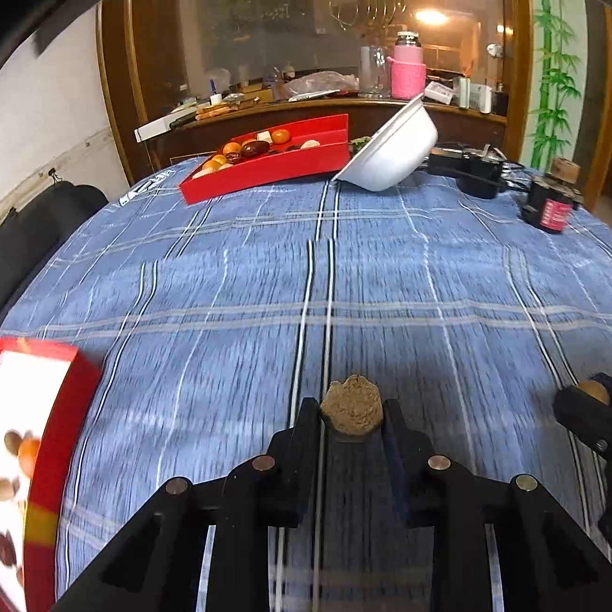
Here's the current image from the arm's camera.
Input: Compared with the white bowl at pixel x=406, y=139, is the tan crumbly block at pixel x=351, y=404 the object that calls for a narrower grip from the robot hand?
Output: Yes.
Input: Once the photo is flipped top to bottom, which side of the frame holds the white bowl at pixel x=406, y=139, right or left?
Output: Right.
